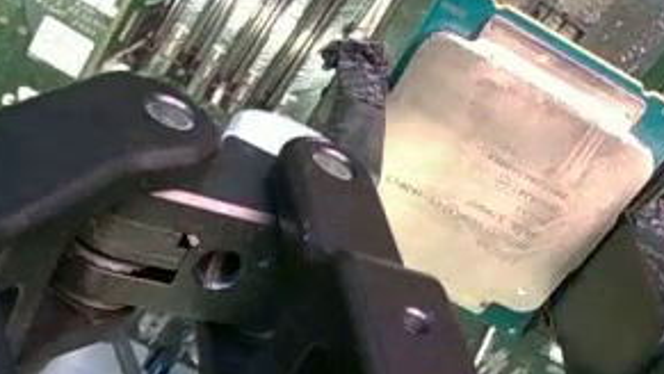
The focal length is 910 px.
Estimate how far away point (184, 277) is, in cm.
10.3
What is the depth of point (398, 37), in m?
0.22
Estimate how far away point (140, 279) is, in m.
0.10
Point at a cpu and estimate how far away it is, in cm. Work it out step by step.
Location: (528, 172)
Edges: (388, 96), (608, 227)
Span in pixels = sqrt((608 - 388)**2 + (227 - 96)**2) = 256 px
Physical span ~ 4.2 cm
Distance = focal length * physical span / span in pixels = 910 * 4.2 / 256 = 14.9 cm
